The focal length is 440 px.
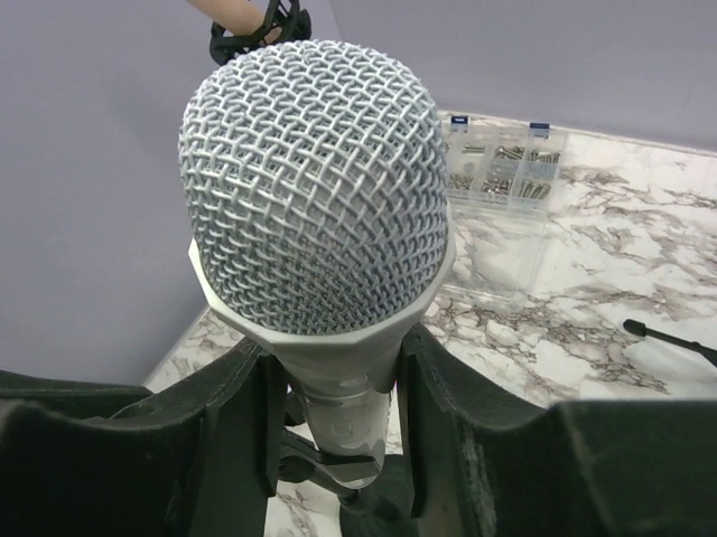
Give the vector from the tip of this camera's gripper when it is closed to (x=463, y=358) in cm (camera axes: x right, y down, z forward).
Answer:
(12.1, 8.0, 34.8)

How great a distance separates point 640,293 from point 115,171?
2.022 feet

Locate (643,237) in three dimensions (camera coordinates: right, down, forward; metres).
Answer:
(0.334, -0.039, 0.516)

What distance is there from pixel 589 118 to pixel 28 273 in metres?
0.74

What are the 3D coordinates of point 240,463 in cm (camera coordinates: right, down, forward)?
(-2.2, 3.5, 7.9)

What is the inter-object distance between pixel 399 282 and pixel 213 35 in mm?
457

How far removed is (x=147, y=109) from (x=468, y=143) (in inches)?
17.59

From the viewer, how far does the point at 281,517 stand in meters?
0.46

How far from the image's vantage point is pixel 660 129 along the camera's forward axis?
0.58m

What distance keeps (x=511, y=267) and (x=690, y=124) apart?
0.29 meters

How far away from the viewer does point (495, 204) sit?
59.6 centimetres

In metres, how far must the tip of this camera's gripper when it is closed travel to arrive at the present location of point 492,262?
0.44

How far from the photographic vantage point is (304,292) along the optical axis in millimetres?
72

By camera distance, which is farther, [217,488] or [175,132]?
[175,132]

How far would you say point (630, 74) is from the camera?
54.2 centimetres

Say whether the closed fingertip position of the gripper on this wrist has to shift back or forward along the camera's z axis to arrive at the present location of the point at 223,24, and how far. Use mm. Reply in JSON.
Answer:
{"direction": "forward", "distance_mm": 244}

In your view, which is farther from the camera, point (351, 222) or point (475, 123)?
point (475, 123)

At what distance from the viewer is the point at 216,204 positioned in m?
0.07

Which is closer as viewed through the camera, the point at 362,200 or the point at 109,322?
the point at 362,200

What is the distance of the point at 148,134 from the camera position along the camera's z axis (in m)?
0.53

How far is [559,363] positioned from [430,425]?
1.458 feet

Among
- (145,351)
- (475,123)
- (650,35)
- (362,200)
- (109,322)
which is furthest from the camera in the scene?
(475,123)

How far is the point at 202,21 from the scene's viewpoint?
1.780 feet

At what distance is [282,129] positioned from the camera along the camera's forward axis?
0.210 feet

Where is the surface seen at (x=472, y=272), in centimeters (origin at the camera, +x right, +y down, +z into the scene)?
(14.0, 0.2, 55.5)

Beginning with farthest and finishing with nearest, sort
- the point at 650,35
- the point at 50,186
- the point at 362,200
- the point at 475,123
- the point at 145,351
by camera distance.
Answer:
the point at 475,123 → the point at 145,351 → the point at 650,35 → the point at 50,186 → the point at 362,200

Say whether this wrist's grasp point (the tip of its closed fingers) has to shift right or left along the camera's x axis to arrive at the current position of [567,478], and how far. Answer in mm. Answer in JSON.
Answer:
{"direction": "right", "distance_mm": 21}
